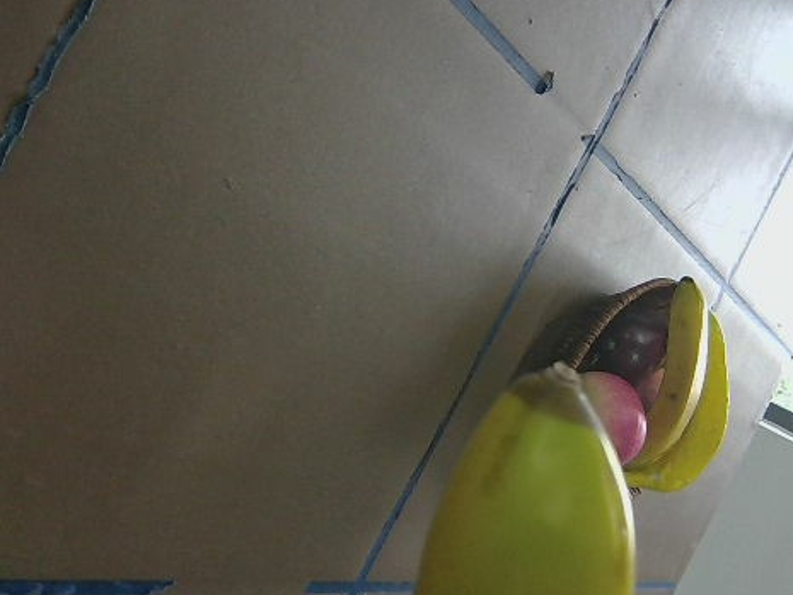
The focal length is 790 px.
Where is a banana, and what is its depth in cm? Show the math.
Pixel: (529, 544)
Edges: (444, 496), (628, 496)
Size in the image = 628 - 444 = 184 px
Actual size ≈ 3.1 cm
Distance from the camera = focal length × actual size / size in the image = 790 × 3.1 / 184 = 13.3 cm
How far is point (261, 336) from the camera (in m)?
0.461
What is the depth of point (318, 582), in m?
0.572
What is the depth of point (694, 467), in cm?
76.7
